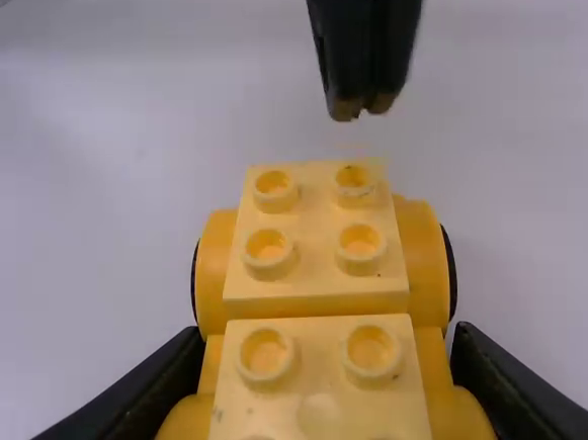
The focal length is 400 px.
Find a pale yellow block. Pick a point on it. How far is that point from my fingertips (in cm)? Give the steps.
Where the fingertips would meet: pixel (328, 347), depth ≈ 9.5 cm
Pale yellow block: pixel (290, 384), depth ≈ 6.0 cm
Ahead = object depth - fingertip depth = 6.0 - 9.5 = -3.5 cm
Right of the fingertips ≈ -0.6 cm
Down from the fingertips ≈ -0.7 cm
Distance = √(ahead² + right² + down²) = √((-3.5)² + (-0.6)² + (-0.7)²) = 3.6 cm
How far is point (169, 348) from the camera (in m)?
0.08
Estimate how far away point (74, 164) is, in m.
0.17
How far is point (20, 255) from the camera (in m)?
0.13
